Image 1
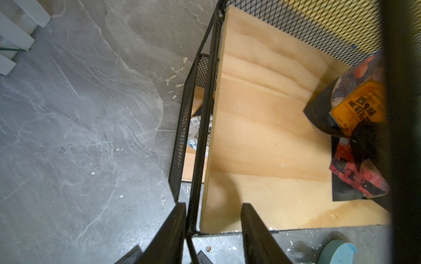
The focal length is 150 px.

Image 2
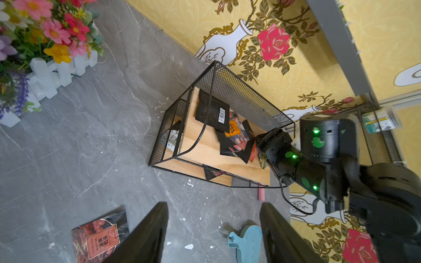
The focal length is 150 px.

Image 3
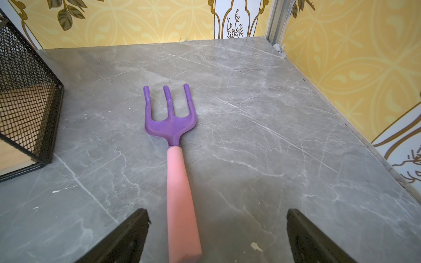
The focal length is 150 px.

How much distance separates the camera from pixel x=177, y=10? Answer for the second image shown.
About 481mm from the camera.
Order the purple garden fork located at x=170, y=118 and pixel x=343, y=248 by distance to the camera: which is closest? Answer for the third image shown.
Pixel x=343, y=248 is closest.
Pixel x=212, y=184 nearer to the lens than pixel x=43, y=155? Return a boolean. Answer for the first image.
true
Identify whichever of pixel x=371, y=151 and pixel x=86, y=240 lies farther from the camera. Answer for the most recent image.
My answer is pixel x=371, y=151.
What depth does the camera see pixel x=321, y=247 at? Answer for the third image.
Pixel x=321, y=247 sits about 63mm away.
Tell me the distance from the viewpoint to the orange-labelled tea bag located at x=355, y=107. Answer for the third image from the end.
Approximately 129mm.
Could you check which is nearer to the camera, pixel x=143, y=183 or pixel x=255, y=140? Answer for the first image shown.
Pixel x=255, y=140 sits closer.
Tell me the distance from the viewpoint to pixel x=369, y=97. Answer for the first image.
It's roughly 123mm from the lens.
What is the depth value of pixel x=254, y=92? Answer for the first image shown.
Estimated at 117mm.
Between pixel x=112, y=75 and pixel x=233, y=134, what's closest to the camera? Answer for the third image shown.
Going with pixel x=233, y=134.
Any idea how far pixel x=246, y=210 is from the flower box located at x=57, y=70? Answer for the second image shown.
I'd say 648mm.
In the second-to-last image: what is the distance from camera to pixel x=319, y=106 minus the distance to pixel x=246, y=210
by 204mm
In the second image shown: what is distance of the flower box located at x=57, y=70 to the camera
The flower box located at x=57, y=70 sits about 276mm away.
